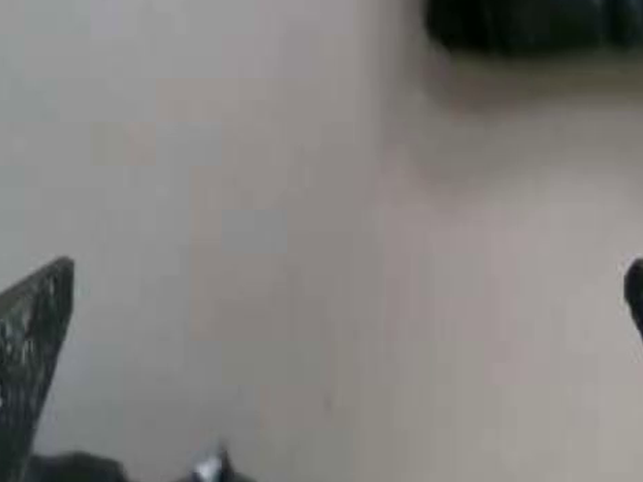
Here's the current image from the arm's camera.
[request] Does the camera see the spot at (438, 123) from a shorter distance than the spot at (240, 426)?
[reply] yes
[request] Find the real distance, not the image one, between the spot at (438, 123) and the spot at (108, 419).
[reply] 32.1 cm
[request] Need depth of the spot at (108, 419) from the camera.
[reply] 55.1 cm
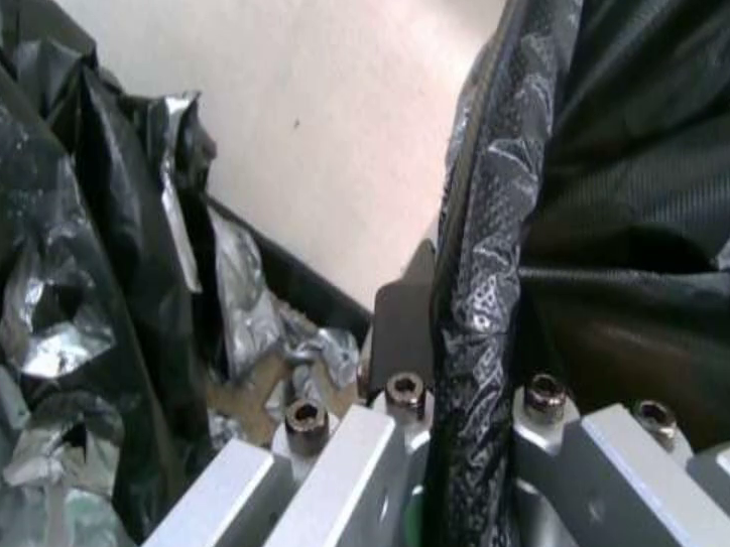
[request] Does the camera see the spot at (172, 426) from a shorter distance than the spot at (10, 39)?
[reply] no
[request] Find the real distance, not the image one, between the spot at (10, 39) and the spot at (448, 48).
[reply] 30.5 cm
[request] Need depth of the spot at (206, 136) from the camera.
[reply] 41.9 cm
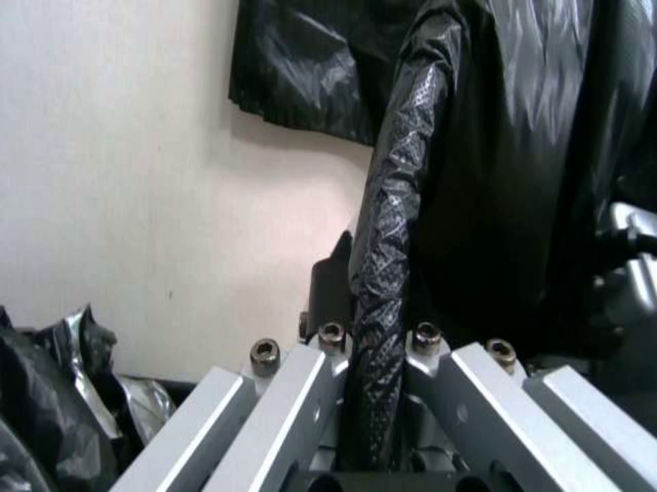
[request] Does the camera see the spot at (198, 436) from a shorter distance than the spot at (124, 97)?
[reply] yes
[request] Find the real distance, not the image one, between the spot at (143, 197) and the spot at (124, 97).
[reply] 9.4 cm
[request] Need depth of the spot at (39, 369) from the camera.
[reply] 33.9 cm
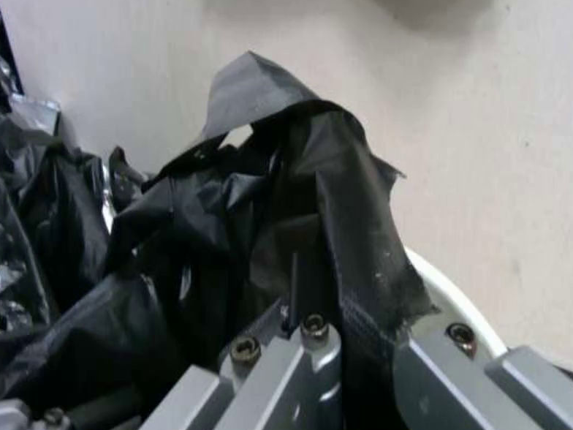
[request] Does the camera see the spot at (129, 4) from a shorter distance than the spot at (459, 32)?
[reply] no
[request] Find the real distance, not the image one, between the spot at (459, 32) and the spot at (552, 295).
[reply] 27.9 cm
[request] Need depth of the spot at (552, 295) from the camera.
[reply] 42.9 cm
